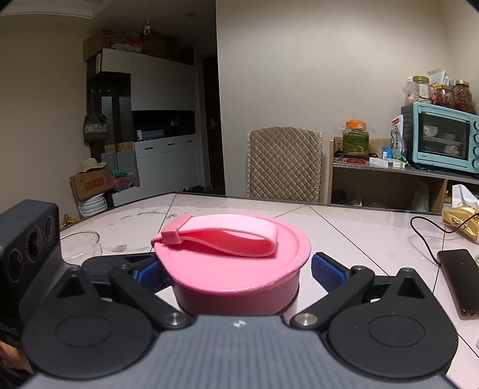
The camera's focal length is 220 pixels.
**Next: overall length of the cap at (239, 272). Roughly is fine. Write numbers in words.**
Eighty-two millimetres.

